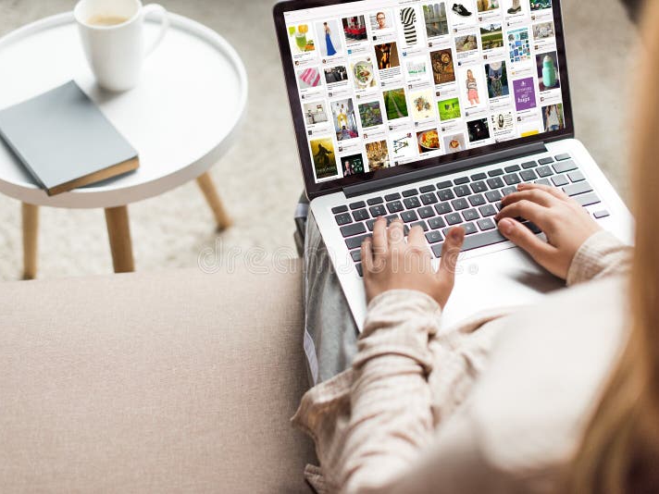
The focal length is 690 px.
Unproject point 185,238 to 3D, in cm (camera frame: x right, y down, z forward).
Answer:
(-32, -2, 153)

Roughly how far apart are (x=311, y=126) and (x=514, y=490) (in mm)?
567

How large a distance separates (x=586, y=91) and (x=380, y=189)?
112 centimetres

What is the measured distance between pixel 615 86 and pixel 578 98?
0.11 m

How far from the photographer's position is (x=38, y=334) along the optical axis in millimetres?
847

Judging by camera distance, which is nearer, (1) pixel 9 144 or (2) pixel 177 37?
(1) pixel 9 144

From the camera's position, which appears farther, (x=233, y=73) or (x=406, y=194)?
(x=233, y=73)

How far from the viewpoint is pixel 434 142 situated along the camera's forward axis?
2.96 feet

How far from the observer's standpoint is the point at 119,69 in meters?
1.10

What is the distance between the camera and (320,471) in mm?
706

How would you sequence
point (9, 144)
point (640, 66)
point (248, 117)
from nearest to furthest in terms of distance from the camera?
1. point (640, 66)
2. point (9, 144)
3. point (248, 117)

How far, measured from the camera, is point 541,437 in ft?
1.25

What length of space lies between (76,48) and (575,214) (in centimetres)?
90

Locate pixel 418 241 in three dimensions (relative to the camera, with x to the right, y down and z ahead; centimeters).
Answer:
(10, -1, 80)

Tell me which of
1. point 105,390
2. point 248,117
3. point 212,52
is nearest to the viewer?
point 105,390

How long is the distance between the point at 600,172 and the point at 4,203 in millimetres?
1264

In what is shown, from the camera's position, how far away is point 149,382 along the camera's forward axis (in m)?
0.81

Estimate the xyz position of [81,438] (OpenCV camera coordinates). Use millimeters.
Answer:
(-273, 212, 764)

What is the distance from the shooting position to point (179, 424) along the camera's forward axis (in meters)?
0.78

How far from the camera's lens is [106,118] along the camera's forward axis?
109cm

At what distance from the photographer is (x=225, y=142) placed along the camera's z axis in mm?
1089

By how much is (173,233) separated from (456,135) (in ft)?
2.69

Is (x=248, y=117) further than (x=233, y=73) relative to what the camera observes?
Yes
